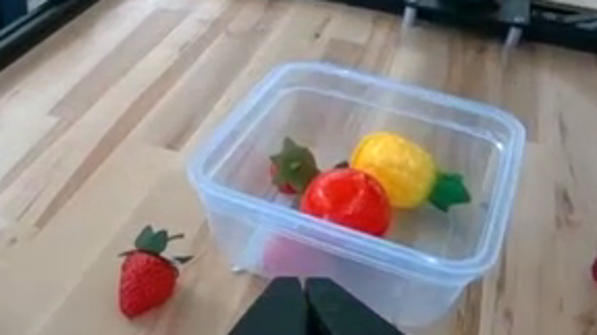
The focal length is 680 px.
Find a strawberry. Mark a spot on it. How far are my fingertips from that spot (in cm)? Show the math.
Where the fingertips would meet: pixel (315, 313), depth ≈ 11.0 cm
Strawberry: pixel (146, 277), depth ≈ 36.5 cm
Ahead = object depth - fingertip depth = 36.5 - 11.0 = 25.5 cm
Right of the fingertips ≈ -6.8 cm
Down from the fingertips ≈ 2.5 cm
Straight-line distance = √(ahead² + right² + down²) = √(25.5² + (-6.8)² + 2.5²) = 26.5 cm
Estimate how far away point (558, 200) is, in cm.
47.6
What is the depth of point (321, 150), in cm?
50.3
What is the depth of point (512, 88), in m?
0.607
